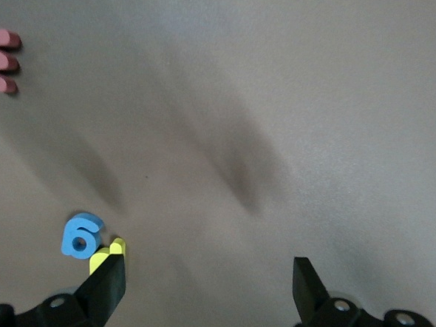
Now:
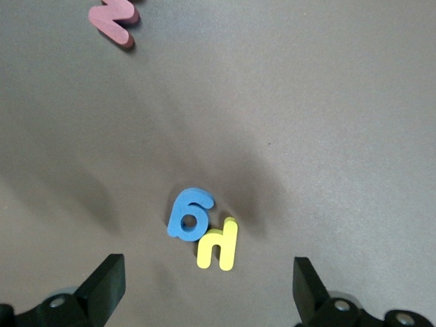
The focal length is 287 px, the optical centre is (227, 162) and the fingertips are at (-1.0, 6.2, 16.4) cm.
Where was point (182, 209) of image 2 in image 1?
[72, 233]
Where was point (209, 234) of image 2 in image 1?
[98, 254]
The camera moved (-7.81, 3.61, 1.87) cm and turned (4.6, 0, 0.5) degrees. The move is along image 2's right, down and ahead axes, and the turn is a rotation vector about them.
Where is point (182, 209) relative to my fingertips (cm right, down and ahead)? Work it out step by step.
In image 1: (72, 233)
Lens distortion: small
With the camera's turn undone = (72, 233) rotated by (-4.6, 0, -0.5) degrees = (69, 259)
Shift in x = 69 - 182 = -113 px
Pixels from centre = 69 - 227 = -158 px
Depth = (focal length * move right - pixels from centre * move ahead) / shift = (287 * (-7.81) - (-158) * 1.87) / (-113) = (-2241.47 - (-295.46)) / (-113) = -1946.01 / (-113) = 17.2 cm
Right of the camera = (x - centre x) * depth / focal length = (182 - 227) * 17.2 / 287 = -2.7 cm
Down from the camera = (y - centre y) * depth / focal length = (209 - 162) * 17.2 / 287 = 2.8 cm
From the fingertips = (right, down, depth) - fingertips = (-2.7, 2.8, 17.2) - (-1.0, 6.2, 16.4) = (-1.7, -3.4, 0.8) cm
Is that point where the fingertips would close? no
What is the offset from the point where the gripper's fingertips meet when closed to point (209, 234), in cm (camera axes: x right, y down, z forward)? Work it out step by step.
In image 1: (98, 254)
Lens distortion: small
With the camera's turn undone = (98, 254) rotated by (-4.6, 0, -0.5) degrees = (95, 281)
Shift in x = 95 - 209 = -114 px
Pixels from centre = 95 - 227 = -132 px
Depth = (focal length * move right - pixels from centre * move ahead) / shift = (287 * (-7.81) - (-132) * 1.87) / (-114) = (-2241.47 - (-246.84)) / (-114) = -1994.63 / (-114) = 17.5 cm
Right of the camera = (x - centre x) * depth / focal length = (209 - 227) * 17.5 / 287 = -1.1 cm
Down from the camera = (y - centre y) * depth / focal length = (234 - 162) * 17.5 / 287 = 4.4 cm
From the fingertips = (right, down, depth) - fingertips = (-1.1, 4.4, 17.5) - (-1.0, 6.2, 16.4) = (-0.1, -1.8, 1.1) cm
Is that point where the fingertips would close? maybe
